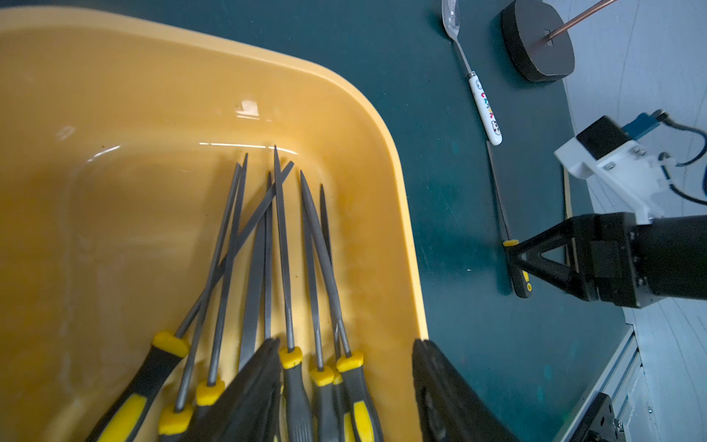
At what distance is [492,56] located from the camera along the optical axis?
1.109 feet

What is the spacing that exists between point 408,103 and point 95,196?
0.778 feet

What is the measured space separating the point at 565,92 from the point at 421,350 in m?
0.60

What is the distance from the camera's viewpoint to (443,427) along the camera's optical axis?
7.4 centimetres

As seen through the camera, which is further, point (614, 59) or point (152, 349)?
point (614, 59)

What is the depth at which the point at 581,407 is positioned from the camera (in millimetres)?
329

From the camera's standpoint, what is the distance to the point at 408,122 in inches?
9.37

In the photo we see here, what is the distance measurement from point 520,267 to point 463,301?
0.255ft

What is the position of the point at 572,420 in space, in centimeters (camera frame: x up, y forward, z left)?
(-24.2, 31.1, -27.9)

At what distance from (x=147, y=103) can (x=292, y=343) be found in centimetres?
13.5

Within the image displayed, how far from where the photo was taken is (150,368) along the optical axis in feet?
0.36

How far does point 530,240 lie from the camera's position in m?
0.25

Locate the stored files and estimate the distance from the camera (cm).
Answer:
[282,245], 15.4 cm

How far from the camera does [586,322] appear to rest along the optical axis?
372mm

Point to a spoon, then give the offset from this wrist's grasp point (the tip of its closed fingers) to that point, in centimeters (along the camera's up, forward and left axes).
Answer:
[485, 102], offset (17.7, 19.7, -15.8)

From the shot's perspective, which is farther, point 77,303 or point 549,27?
point 549,27

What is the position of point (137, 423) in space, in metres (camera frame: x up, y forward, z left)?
(-0.079, 0.101, 0.087)

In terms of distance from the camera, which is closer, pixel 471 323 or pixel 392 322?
pixel 392 322

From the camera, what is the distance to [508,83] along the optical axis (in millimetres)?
349
